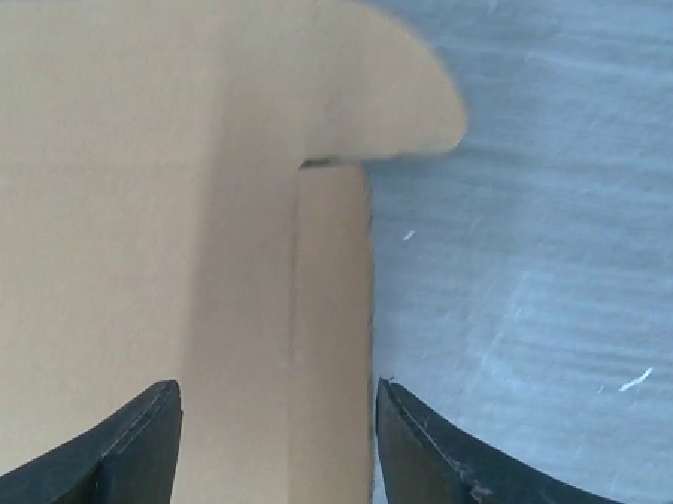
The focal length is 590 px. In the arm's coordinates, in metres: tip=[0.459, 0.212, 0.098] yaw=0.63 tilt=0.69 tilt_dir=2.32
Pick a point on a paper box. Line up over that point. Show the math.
Paper box: at (72, 212)
Spot straight below the gripper: (296, 328)
Offset right in the picture ≈ -0.087 m
Offset up in the picture ≈ 0.044 m
Picture right, in the arm's axes = (cos(yaw), sin(yaw)) = (cos(0.63), sin(0.63)) = (0.808, 0.589)
Picture up, in the arm's axes = (-sin(yaw), cos(yaw)) = (-0.589, 0.808)
Move = offset right · picture right + offset up · picture up = -0.087 · (0.808, 0.589) + 0.044 · (-0.589, 0.808) = (-0.096, -0.016) m
Target = tip + move = (0.459, 0.212) + (-0.096, -0.016) = (0.363, 0.196) m
Distance to move = √((-0.096)² + (-0.016)²) = 0.097 m
Lined up already (within 0.02 m)? 0.097 ≥ 0.02, so no
